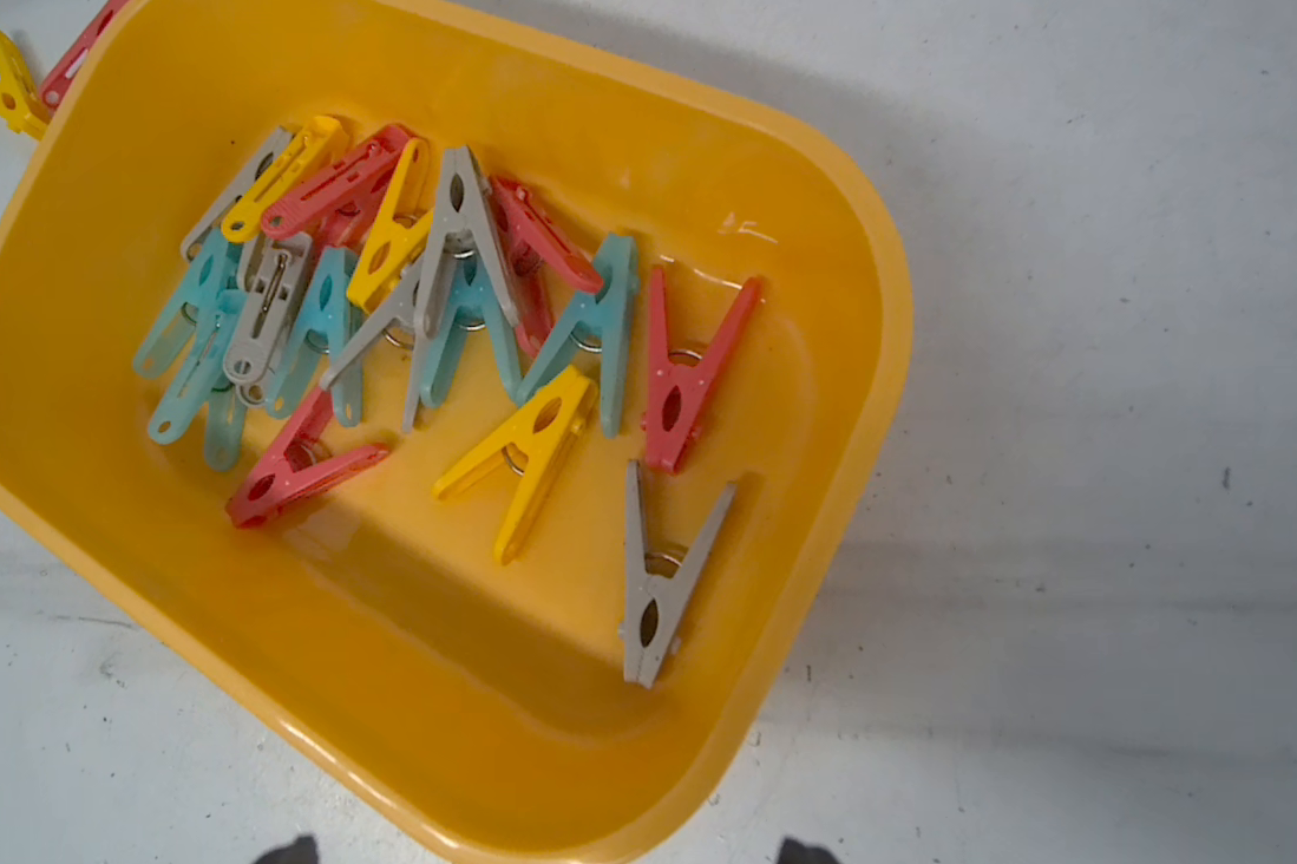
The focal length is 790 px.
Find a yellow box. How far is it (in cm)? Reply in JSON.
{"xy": [437, 667], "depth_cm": 23.7}
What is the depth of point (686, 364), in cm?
23.2
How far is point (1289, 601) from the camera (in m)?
0.183
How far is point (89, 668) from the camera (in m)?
0.282
